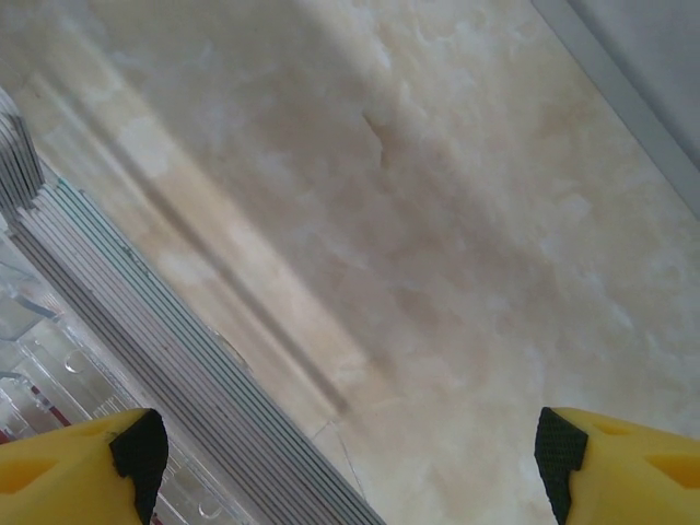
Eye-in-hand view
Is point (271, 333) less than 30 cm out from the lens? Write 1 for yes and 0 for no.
1
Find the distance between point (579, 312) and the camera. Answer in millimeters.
209 mm.
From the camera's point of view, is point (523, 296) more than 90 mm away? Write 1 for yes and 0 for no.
1
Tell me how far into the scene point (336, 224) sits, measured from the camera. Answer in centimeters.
19.7 cm.
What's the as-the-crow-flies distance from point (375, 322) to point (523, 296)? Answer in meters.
0.073 m.
